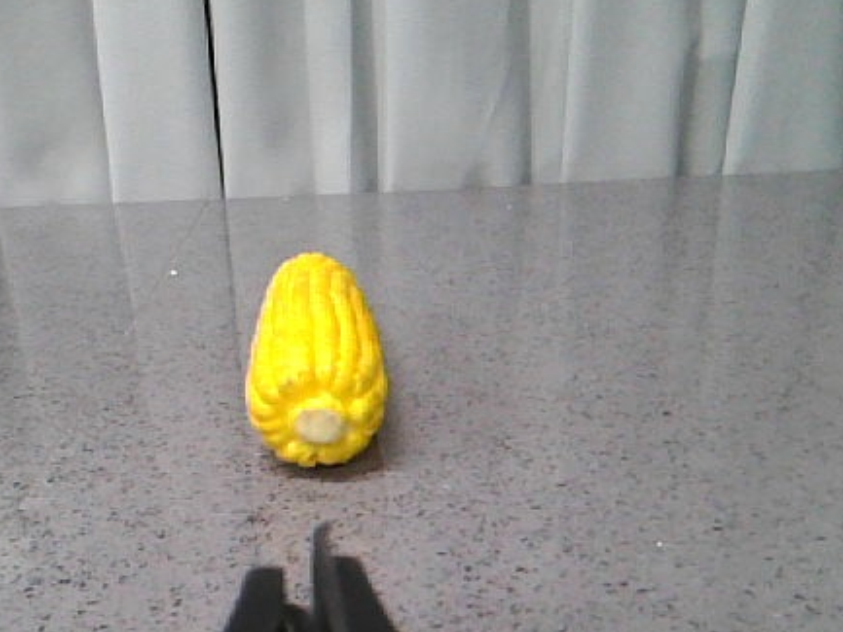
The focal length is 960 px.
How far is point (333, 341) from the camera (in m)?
0.34
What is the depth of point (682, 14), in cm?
69.7
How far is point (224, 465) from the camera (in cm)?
35.1
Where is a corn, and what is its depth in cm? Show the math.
Pixel: (318, 386)
Edges: (250, 359), (382, 359)
Size in pixels = 382 − 250 = 132 px
Actual size ≈ 4.9 cm
Distance from the camera = focal length × actual size / size in pixels = 960 × 4.9 / 132 = 35.6 cm
